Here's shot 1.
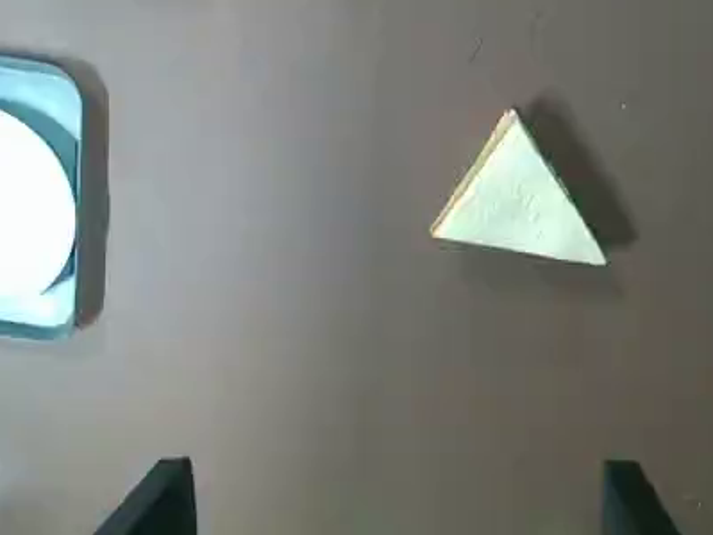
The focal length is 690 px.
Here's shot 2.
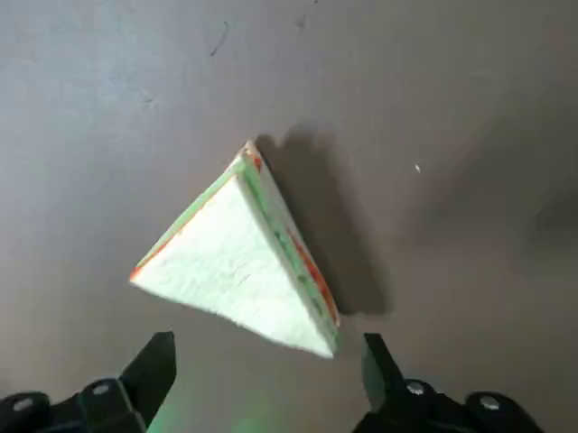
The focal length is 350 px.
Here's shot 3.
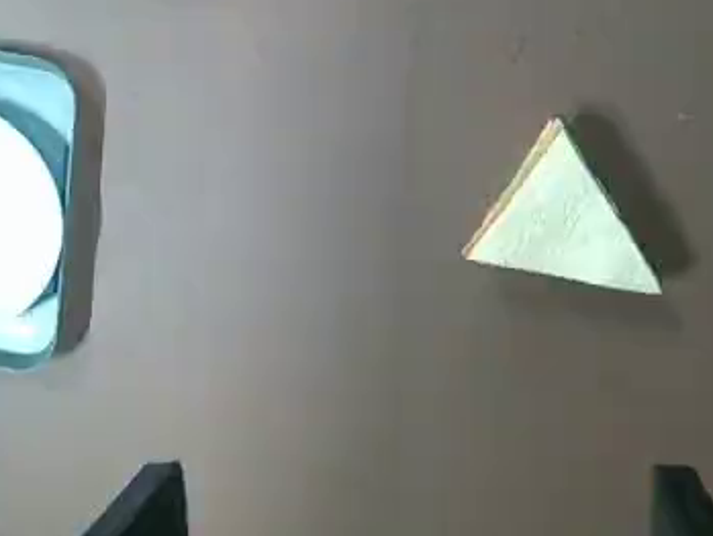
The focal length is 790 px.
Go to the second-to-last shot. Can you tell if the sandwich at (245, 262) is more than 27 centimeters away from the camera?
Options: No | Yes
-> No
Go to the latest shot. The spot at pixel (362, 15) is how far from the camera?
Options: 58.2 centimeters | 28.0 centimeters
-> 58.2 centimeters
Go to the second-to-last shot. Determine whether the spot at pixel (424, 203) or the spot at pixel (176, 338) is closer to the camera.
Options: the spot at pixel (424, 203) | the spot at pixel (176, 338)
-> the spot at pixel (424, 203)
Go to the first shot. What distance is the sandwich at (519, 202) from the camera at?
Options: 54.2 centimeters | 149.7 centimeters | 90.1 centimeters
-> 54.2 centimeters
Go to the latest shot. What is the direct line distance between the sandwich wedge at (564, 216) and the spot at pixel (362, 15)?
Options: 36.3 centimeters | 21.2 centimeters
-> 21.2 centimeters
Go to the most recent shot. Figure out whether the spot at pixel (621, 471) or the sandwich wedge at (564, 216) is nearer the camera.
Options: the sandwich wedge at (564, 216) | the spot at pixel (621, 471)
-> the sandwich wedge at (564, 216)
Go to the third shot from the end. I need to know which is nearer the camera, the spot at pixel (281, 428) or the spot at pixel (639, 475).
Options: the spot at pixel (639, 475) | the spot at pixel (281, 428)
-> the spot at pixel (639, 475)
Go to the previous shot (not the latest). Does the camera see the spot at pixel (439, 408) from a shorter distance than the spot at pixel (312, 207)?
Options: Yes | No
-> Yes
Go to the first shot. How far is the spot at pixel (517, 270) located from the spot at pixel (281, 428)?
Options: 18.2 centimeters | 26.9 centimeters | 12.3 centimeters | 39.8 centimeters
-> 26.9 centimeters
